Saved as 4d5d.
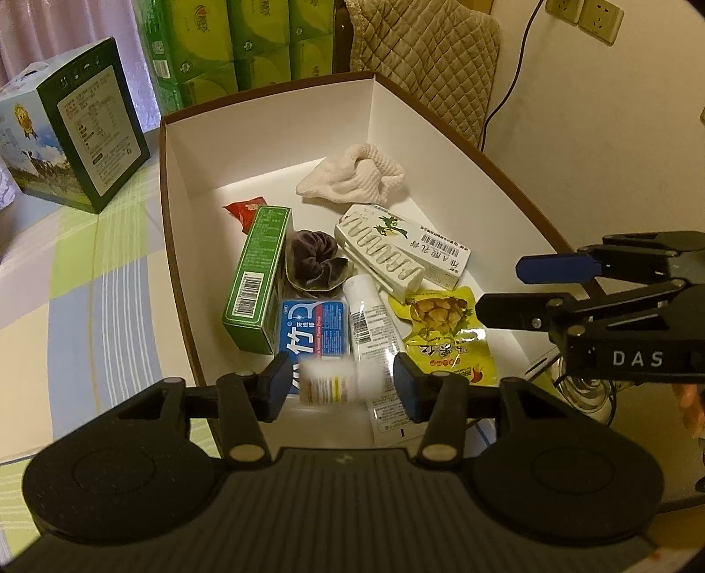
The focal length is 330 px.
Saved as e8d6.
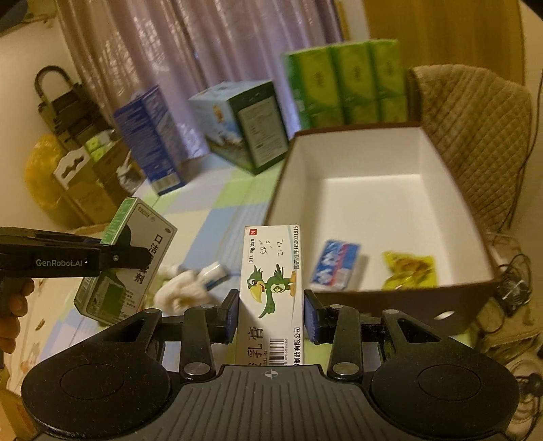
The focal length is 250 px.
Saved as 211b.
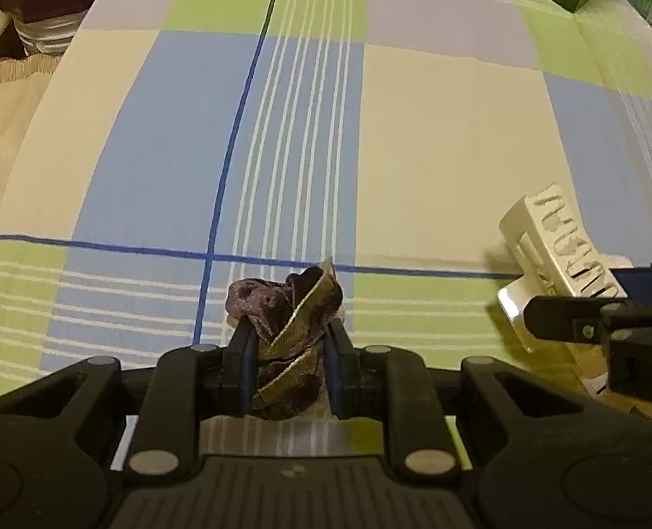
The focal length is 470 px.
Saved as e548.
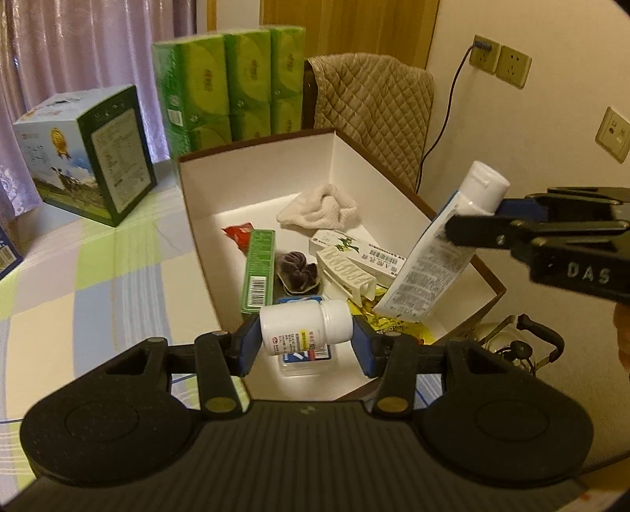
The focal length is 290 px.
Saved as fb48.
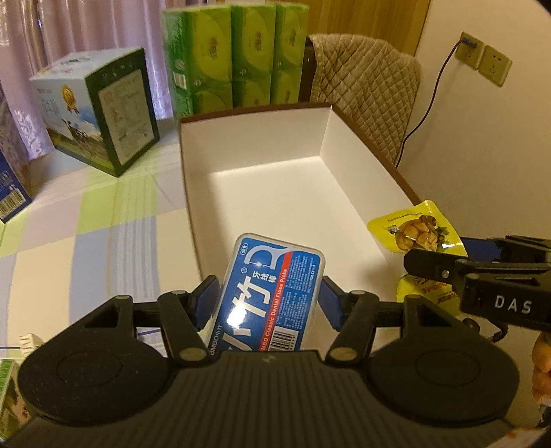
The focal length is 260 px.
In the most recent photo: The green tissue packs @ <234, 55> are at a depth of 34 cm.
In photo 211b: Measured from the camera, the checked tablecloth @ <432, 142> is 28 cm away.
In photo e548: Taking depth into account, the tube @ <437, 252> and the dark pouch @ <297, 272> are 18 cm apart.
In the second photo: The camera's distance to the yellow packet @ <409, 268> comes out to 30 cm.
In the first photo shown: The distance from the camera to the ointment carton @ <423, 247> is 30 cm.
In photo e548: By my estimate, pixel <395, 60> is 60 cm from the camera.
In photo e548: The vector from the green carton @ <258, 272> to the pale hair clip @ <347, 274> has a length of 10 cm.
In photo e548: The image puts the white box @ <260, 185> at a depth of 45 cm.
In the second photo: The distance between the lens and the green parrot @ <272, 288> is 14 cm.
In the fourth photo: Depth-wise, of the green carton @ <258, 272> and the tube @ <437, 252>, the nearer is the tube.
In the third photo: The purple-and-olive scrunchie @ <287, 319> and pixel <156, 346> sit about 9 cm from each other.
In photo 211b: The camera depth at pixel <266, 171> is 25 cm.
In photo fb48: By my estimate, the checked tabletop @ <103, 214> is 36 cm from the camera.
